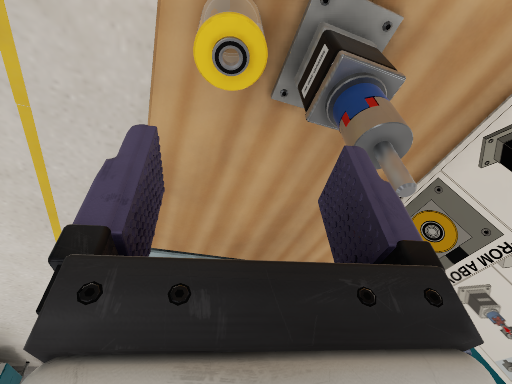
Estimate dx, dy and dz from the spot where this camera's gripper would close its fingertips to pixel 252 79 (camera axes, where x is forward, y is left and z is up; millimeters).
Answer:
(95, 0, 80)

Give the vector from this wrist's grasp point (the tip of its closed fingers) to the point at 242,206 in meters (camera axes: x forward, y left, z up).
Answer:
(0.321, 0.019, -0.034)

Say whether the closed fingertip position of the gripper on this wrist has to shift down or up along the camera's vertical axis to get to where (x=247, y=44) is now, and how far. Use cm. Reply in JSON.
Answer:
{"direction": "up", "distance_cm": 9.8}

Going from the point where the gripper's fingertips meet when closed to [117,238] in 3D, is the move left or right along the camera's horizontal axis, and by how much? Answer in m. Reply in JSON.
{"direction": "left", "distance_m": 0.035}

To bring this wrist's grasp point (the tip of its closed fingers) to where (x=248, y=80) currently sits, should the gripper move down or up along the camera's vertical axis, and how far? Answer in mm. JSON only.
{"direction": "up", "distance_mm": 79}

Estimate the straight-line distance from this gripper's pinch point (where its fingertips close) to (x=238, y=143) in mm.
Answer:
236

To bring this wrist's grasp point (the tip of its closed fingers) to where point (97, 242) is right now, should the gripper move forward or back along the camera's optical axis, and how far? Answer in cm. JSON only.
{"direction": "back", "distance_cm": 6.0}

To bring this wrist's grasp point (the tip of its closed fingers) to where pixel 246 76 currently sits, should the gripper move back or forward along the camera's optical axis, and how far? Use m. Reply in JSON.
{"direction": "forward", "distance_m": 0.093}

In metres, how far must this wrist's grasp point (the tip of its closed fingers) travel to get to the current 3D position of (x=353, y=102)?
0.112

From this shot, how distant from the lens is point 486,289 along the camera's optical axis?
1.263 ft

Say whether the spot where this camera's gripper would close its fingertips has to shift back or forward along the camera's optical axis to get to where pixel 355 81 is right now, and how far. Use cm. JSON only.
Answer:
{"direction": "forward", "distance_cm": 8.0}

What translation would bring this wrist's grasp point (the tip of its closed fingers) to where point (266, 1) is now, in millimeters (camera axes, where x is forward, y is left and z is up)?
(118, -12, 158)

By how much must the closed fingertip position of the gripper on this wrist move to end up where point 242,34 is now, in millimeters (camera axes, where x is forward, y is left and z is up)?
(70, 7, 102)

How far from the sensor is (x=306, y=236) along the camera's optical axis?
1.723 ft

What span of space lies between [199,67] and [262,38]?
52mm

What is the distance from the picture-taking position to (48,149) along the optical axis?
1310 mm

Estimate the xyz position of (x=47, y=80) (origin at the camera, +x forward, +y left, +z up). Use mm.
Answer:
(1078, 801, 428)

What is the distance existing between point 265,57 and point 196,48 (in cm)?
5.2

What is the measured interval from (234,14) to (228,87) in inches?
2.06

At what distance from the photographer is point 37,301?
247.8 centimetres
